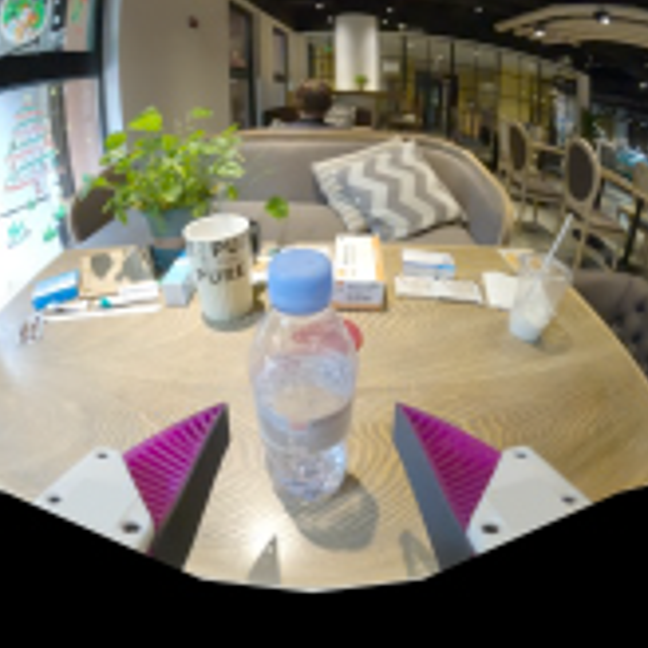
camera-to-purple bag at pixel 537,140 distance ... Purple bag not visible.
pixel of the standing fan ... Not in this picture.
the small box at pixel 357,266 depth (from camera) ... 20 inches.
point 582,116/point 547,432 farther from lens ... Point 582,116.
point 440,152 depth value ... 53 inches.
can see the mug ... Yes.
